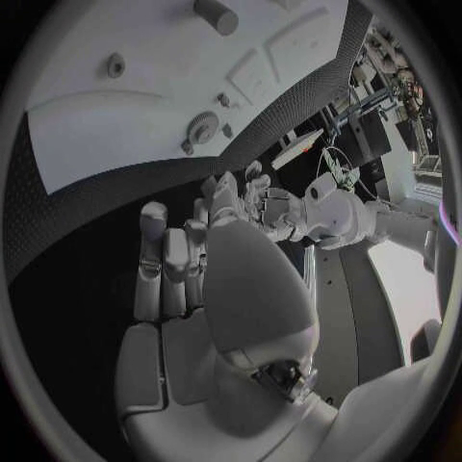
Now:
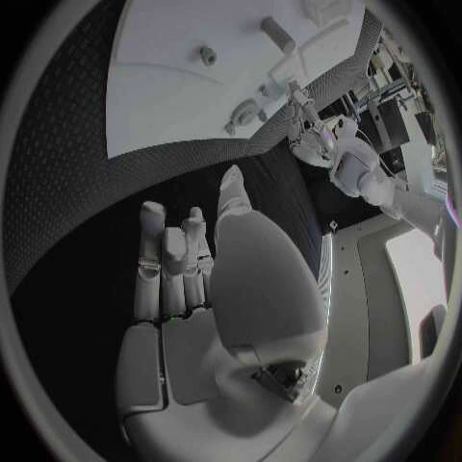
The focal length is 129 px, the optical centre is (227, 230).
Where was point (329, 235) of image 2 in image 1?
[311, 247]
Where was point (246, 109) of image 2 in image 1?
[203, 123]
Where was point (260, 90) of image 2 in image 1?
[217, 100]
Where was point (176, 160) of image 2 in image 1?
[129, 185]
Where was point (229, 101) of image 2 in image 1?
[178, 116]
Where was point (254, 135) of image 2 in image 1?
[224, 151]
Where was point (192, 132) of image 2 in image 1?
[140, 155]
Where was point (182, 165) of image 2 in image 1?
[139, 189]
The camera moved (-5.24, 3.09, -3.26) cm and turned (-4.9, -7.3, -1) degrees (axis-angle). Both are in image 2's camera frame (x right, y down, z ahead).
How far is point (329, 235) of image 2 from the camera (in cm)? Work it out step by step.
Match in image 1: (311, 247)
Lens distortion: too large to triangulate
Depth ≈ 218.3 cm
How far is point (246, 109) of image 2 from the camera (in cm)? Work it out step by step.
Match in image 1: (203, 123)
Lens distortion: too large to triangulate
Depth ≈ 20.6 cm
